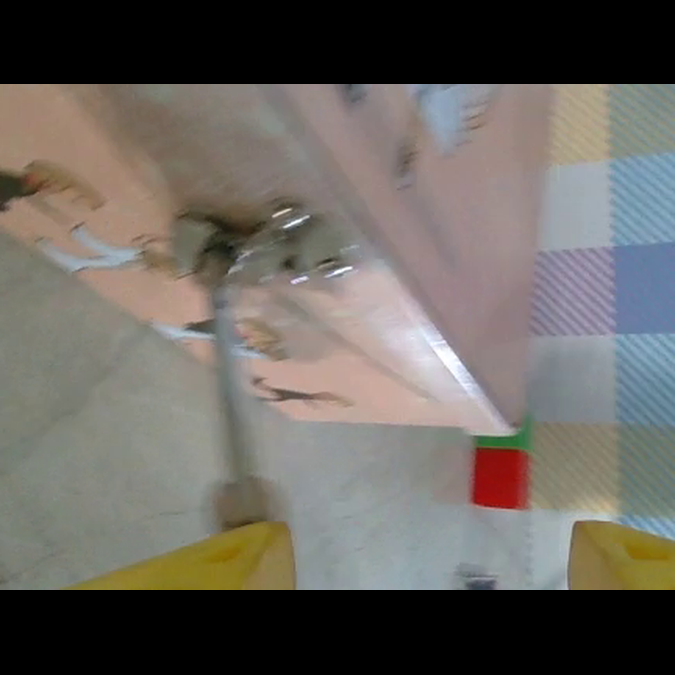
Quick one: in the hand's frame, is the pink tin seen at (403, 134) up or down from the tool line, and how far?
2 inches up
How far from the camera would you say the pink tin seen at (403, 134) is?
5 inches
